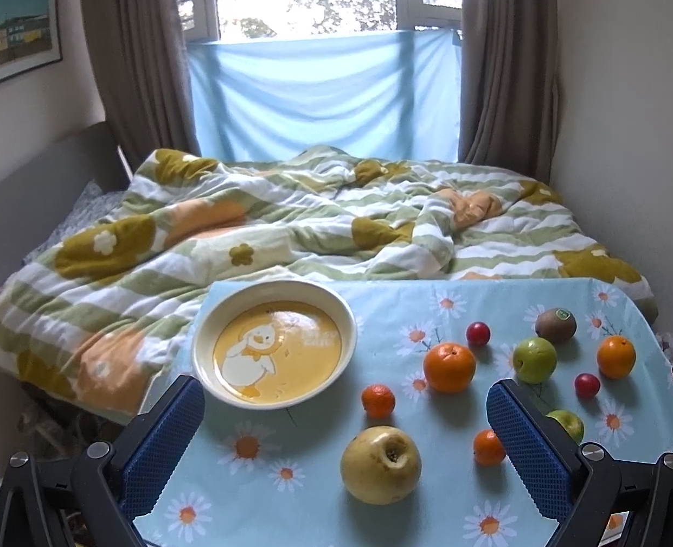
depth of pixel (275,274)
81.8 cm
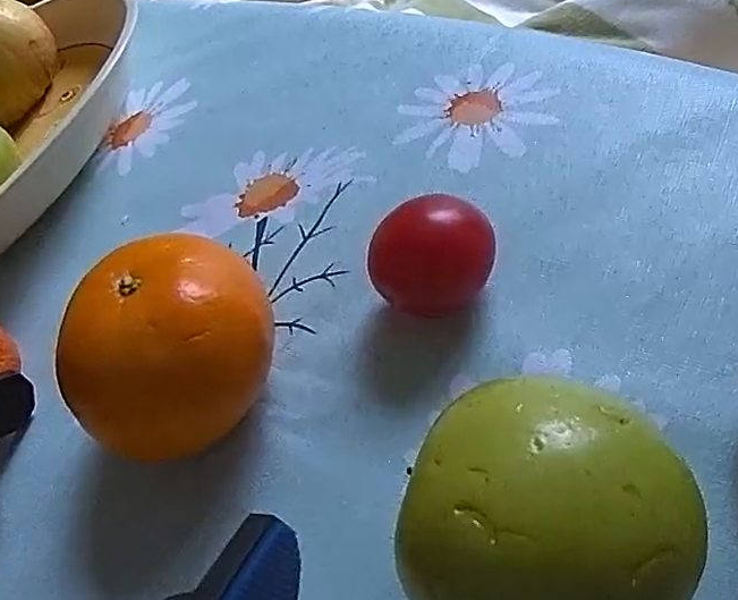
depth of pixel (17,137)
31.1 cm
